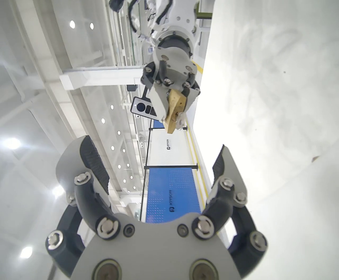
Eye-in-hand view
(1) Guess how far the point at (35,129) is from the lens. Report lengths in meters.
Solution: approximately 2.816 m
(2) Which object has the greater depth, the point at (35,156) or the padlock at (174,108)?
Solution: the point at (35,156)
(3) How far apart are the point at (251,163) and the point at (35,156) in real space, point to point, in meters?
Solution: approximately 4.106 m
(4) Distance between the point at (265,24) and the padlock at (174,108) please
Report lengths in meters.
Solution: approximately 0.281 m
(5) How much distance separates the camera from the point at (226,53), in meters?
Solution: approximately 0.375 m
